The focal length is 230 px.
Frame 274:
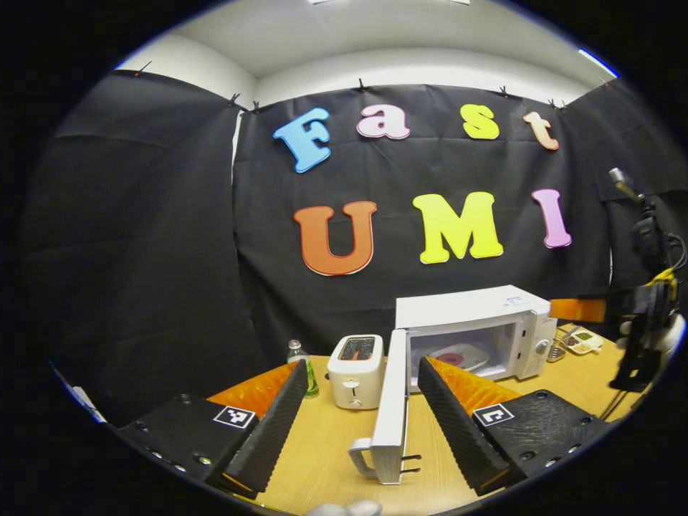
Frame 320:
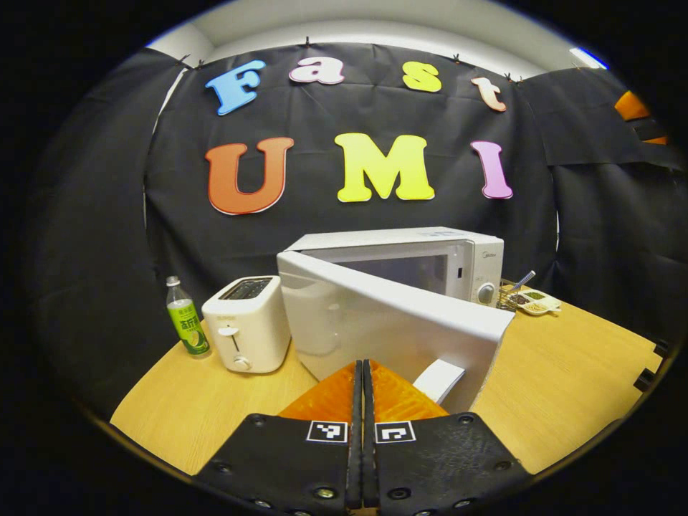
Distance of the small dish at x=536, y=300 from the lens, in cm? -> 46.7 cm
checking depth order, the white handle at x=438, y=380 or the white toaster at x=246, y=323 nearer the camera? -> The white handle
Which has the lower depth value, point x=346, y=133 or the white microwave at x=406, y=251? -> The white microwave at x=406, y=251
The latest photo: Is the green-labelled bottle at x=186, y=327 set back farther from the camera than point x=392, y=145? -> No
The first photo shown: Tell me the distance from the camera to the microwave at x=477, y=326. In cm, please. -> 39.1 cm
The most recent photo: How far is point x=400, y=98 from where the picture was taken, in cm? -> 66.4 cm
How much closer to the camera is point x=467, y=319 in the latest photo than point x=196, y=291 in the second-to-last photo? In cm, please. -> 54.0 cm
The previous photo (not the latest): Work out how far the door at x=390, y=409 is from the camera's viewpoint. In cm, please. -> 19.5 cm
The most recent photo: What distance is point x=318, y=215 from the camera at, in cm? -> 69.8 cm
